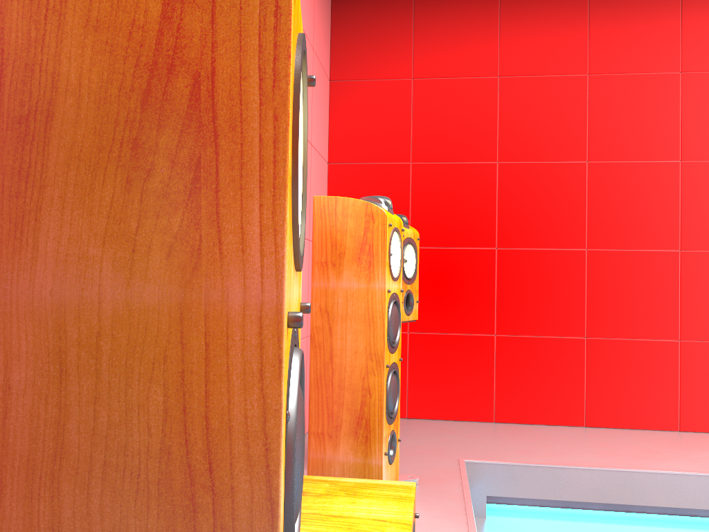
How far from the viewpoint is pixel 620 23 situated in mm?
3493

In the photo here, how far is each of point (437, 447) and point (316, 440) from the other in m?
1.32

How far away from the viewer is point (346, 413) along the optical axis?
177 cm

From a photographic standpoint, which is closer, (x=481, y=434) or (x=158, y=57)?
(x=158, y=57)

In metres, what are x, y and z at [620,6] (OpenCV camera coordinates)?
(1.51, -1.48, 3.49)

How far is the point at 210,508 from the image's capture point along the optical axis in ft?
1.06

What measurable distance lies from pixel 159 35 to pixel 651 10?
12.6ft

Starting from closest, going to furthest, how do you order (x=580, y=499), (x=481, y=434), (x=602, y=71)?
(x=580, y=499) → (x=481, y=434) → (x=602, y=71)

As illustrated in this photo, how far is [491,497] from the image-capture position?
292 cm

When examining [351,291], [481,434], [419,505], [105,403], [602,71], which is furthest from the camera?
[602,71]

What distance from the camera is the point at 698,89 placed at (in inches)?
135

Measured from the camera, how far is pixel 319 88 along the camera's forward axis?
3.39 m

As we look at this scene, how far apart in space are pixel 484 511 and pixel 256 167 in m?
2.74

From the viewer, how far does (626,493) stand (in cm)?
266

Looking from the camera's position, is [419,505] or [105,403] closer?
[105,403]

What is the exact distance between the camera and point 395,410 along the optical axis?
1868 mm

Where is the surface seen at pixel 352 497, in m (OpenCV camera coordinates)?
(0.00, 0.46, 1.22)

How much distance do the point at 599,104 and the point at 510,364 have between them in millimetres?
1563

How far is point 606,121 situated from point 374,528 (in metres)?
3.07

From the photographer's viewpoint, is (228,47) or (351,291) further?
(351,291)

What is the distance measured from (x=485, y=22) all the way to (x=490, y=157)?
2.61 ft

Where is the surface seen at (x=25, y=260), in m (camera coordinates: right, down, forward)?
(-0.17, 0.00, 0.32)

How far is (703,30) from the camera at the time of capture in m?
3.43
